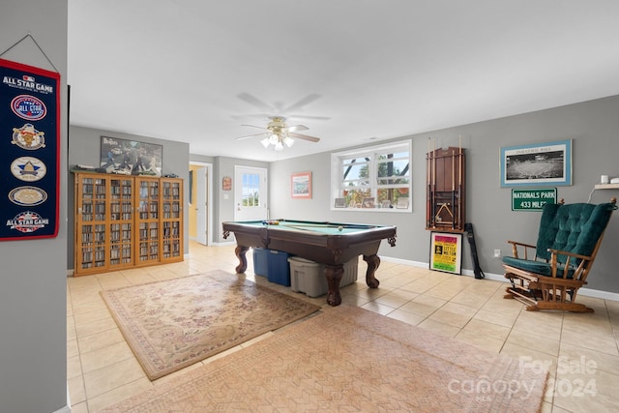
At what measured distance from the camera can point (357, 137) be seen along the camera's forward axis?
5.25 m

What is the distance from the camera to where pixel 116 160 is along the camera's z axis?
4.88 meters

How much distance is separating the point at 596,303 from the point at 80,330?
5629 mm

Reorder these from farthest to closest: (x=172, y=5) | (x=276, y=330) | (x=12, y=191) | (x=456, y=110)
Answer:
1. (x=456, y=110)
2. (x=276, y=330)
3. (x=172, y=5)
4. (x=12, y=191)

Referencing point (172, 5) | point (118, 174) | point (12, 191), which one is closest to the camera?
point (12, 191)

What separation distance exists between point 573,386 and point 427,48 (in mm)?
2697

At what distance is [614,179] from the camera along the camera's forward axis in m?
3.13

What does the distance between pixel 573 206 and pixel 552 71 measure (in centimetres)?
167

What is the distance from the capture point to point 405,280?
13.4 feet

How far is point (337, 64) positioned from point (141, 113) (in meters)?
3.04

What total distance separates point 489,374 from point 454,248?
2.95 m

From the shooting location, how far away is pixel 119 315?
2.78 m

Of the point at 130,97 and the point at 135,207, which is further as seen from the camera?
the point at 135,207

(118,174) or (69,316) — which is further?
(118,174)

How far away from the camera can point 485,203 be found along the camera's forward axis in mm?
4223

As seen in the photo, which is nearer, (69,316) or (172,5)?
(172,5)

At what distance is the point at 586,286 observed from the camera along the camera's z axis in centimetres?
344

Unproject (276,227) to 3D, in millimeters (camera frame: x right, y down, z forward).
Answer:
(-453, 289, 3600)

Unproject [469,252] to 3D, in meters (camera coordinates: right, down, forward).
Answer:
(2.64, 0.77, 4.37)

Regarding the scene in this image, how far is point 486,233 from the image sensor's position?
4.21 meters

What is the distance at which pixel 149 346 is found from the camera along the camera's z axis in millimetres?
2213

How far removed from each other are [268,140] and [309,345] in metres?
2.73

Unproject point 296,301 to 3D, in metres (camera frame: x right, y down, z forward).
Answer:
(-0.16, 1.14, 3.19)
